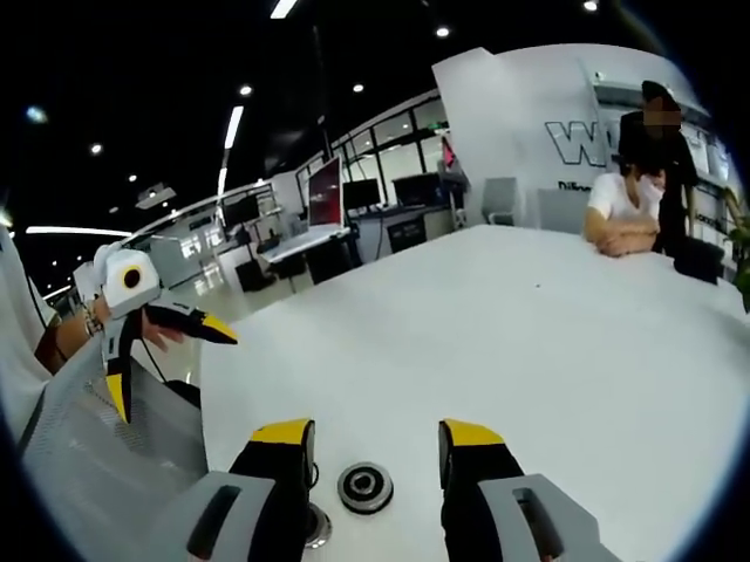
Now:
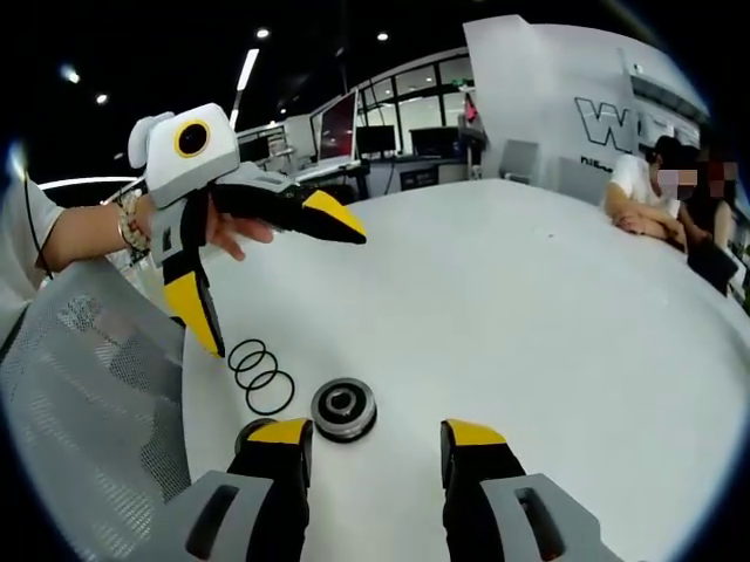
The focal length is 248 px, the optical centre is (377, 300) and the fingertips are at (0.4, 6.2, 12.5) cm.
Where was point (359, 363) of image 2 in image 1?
[367, 440]
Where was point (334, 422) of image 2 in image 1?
[357, 499]
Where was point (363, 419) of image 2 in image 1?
[382, 495]
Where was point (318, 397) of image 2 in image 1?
[342, 479]
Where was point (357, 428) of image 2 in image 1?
[377, 503]
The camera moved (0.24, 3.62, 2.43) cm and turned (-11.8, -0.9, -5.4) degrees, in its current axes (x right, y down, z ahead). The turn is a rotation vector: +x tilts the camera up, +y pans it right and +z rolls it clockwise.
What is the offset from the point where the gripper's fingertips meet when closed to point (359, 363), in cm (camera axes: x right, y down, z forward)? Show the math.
In image 1: (367, 440)
Lens distortion: too large to triangulate
Depth ≈ 19.5 cm
Right of the camera ≈ -1.5 cm
Down from the camera ≈ 5.1 cm
Offset = (right, down, depth) − fingertips = (-1.5, 5.1, 19.5) − (0.4, 6.2, 12.5) = (-1.9, -1.1, 7.0) cm
Between the fingers? no
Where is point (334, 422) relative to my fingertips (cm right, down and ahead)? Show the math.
In image 1: (357, 499)
Lens distortion: too large to triangulate
Depth ≈ 13.6 cm
Right of the camera ≈ -2.6 cm
Down from the camera ≈ 7.4 cm
Offset = (right, down, depth) − fingertips = (-2.6, 7.4, 13.6) − (0.4, 6.2, 12.5) = (-3.0, 1.2, 1.1) cm
Between the fingers? maybe
